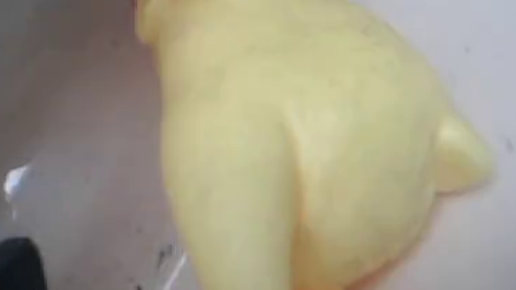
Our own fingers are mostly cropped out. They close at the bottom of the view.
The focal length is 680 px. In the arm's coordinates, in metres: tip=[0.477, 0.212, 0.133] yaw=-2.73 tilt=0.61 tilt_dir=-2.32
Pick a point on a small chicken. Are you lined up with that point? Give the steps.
Small chicken: at (303, 138)
Spot straight below the gripper: (77, 136)
Gap right in the image ~ 0.031 m
Gap up in the image ~ 0.015 m
Image right, in the arm's axes = (cos(yaw), sin(yaw)) = (cos(-2.73), sin(-2.73)) = (-0.916, -0.400)
Image up, in the arm's axes = (-sin(yaw), cos(yaw)) = (0.400, -0.916)
Move = gap right * image right + gap up * image up = 0.031 * (-0.916, -0.400) + 0.015 * (0.400, -0.916) = (-0.022, -0.026) m
New position = tip + move = (0.477, 0.212) + (-0.022, -0.026) = (0.455, 0.186) m
Length of the move = sqrt((-0.022)**2 + (-0.026)**2) = 0.034 m
Lined up (within 0.02 m)? 0.034 >= 0.02, so no
